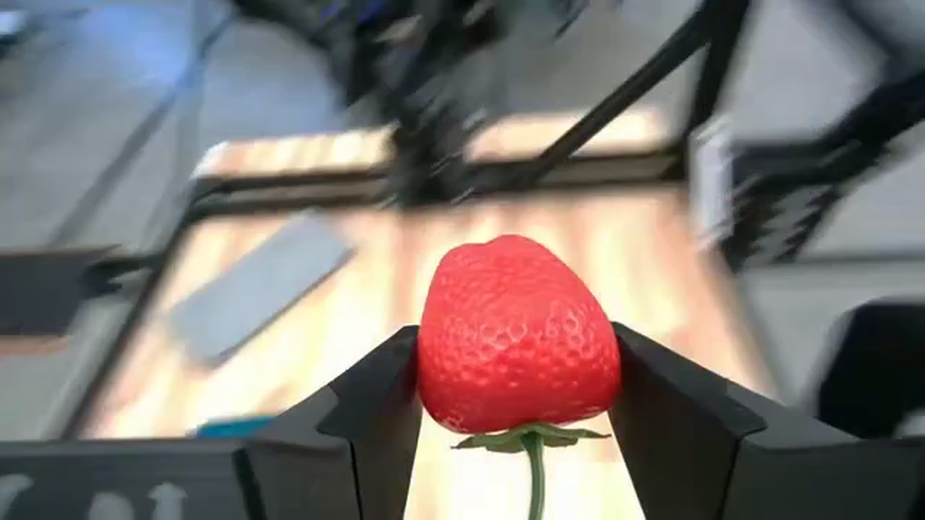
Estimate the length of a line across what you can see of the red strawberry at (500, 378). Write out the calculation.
Actual span ≈ 4.0 cm
Endpoints: (451, 431), (587, 287)
Span in the image = √((587 − 451)² + (431 − 287)²) = 198 px
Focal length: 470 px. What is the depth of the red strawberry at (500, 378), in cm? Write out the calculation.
Depth = focal length × actual span ÷ span in the image = 470 × 4.0 ÷ 198 = 9.5 cm
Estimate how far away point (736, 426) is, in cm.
6.0
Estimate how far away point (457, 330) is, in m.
0.091
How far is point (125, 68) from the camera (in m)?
2.994
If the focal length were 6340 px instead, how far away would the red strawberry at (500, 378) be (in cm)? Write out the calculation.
Depth = focal length × actual span ÷ span in the image = 6340 × 4.0 ÷ 198 = 128.1 cm
